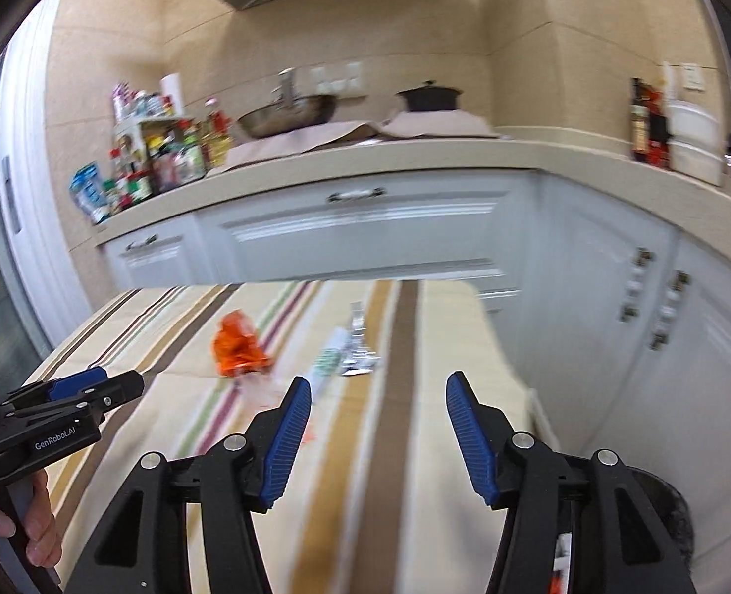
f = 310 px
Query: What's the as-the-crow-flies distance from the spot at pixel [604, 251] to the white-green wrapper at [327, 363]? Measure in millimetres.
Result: Roughly 474 millimetres.
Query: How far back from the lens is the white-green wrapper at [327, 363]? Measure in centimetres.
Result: About 26.4 centimetres.
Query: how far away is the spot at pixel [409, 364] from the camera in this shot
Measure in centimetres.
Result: About 26.8 centimetres.
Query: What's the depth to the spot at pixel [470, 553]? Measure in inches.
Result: 4.6 inches or so.
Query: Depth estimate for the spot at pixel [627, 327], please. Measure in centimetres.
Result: The depth is 34.3 centimetres.
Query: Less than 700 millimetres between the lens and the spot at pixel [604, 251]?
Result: yes
